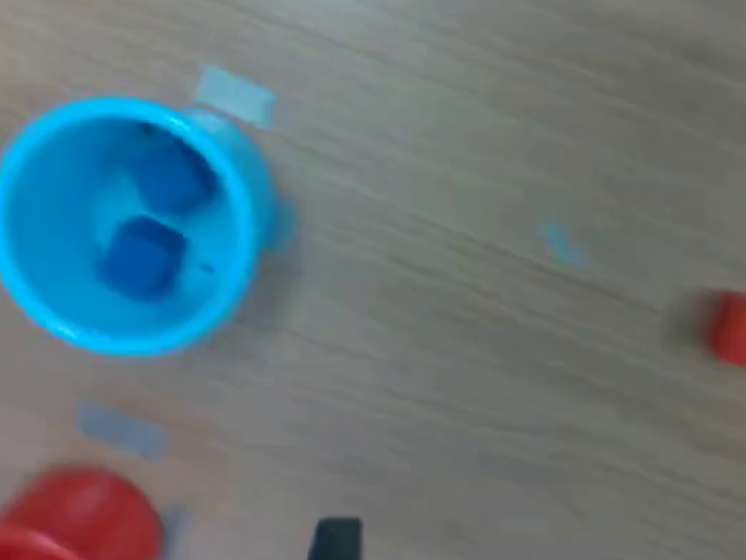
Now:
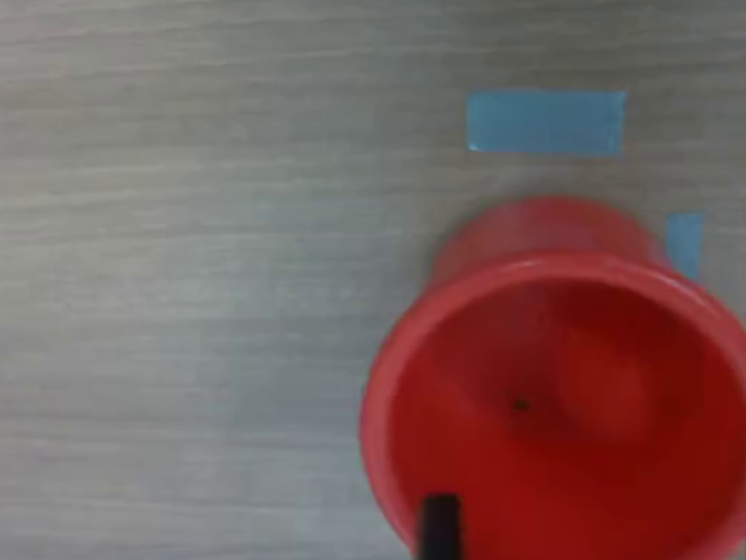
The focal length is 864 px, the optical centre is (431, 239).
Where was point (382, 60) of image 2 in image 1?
[37, 367]
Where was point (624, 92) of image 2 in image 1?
[166, 432]
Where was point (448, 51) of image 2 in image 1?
[76, 377]
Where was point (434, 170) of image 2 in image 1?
[48, 434]
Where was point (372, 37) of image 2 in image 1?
[35, 354]
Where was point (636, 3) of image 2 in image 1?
[183, 391]
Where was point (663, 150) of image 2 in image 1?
[178, 469]
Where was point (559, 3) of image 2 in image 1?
[143, 376]
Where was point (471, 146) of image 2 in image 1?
[73, 429]
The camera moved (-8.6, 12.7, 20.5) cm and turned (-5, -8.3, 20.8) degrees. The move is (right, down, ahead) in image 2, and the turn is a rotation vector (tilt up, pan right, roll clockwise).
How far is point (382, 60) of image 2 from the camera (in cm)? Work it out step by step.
In image 1: (37, 367)
Lens distortion: small
With the camera's turn undone = (37, 367) rotated by (5, 8.3, -20.8) degrees = (234, 389)
Parallax in y = 389 - 60 = 329 px
Pixels from centre = 389 - 239 = 150 px
Depth = (focal length × move down - pixels from centre × move ahead) / parallax = (864 × 12.7 - 150 × 20.5) / 329 = (10972.8 - 3075) / 329 = 7897.8 / 329 = 24.0 cm
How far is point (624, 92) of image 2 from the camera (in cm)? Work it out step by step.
In image 1: (166, 432)
Lens distortion: small
With the camera's turn undone = (166, 432) rotated by (5, 8.3, -20.8) degrees = (367, 407)
Parallax in y = 407 - 92 = 315 px
Pixels from centre = 407 - 239 = 168 px
Depth = (focal length × move down - pixels from centre × move ahead) / parallax = (864 × 12.7 - 168 × 20.5) / 315 = (10972.8 - 3444) / 315 = 7528.8 / 315 = 23.9 cm
